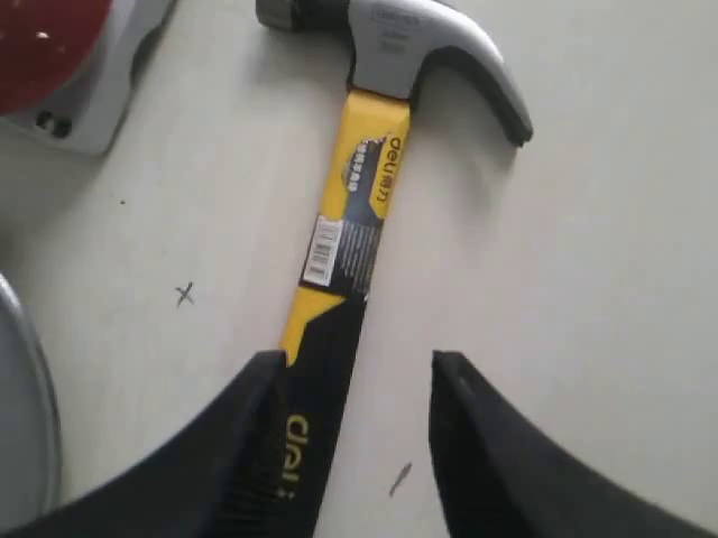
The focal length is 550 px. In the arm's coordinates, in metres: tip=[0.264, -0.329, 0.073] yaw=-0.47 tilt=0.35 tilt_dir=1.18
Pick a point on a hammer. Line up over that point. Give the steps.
Hammer: pixel (357, 214)
Where the gripper would land: (367, 328)
Error right in the picture ≈ -0.003 m
Error up in the picture ≈ 0.041 m
Picture right, in the arm's axes = (cos(yaw), sin(yaw)) = (cos(-0.47), sin(-0.47)) = (0.892, -0.453)
Picture up, in the arm's axes = (-sin(yaw), cos(yaw)) = (0.453, 0.892)
Move = error right × picture right + error up × picture up = -0.003 × (0.892, -0.453) + 0.041 × (0.453, 0.892) = (0.016, 0.038) m
Goal = tip + move = (0.264, -0.329) + (0.016, 0.038) = (0.280, -0.291) m
Length of the move = √(0.016² + 0.038²) = 0.041 m
Lined up already (within 0.02 m)? 0.041 ≥ 0.02, so no
